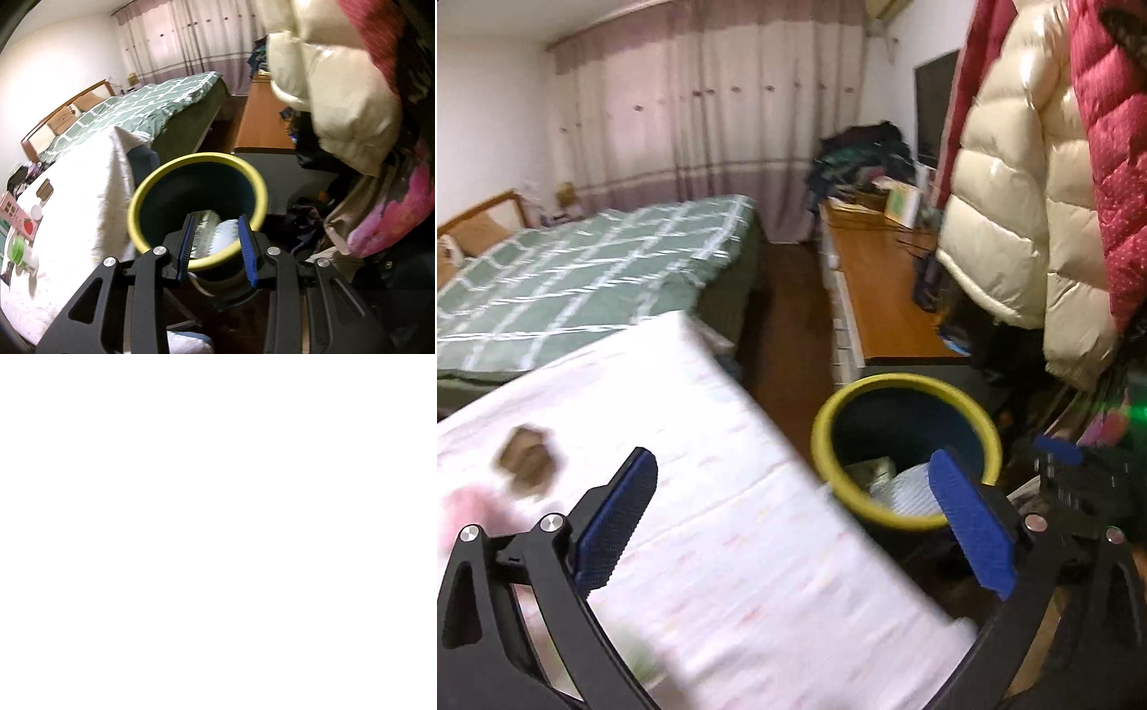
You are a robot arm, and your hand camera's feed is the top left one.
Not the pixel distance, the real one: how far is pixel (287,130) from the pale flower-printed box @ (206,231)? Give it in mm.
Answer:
466 millimetres
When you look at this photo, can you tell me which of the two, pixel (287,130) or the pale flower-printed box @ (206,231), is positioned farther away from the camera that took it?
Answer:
pixel (287,130)
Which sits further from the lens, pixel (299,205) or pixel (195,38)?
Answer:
pixel (195,38)
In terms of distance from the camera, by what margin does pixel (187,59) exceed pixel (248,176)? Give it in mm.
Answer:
2100 millimetres
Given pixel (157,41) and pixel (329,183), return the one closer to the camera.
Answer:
pixel (329,183)
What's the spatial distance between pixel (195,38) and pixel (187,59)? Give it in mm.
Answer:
439 millimetres
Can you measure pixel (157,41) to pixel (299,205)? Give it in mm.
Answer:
3399 millimetres
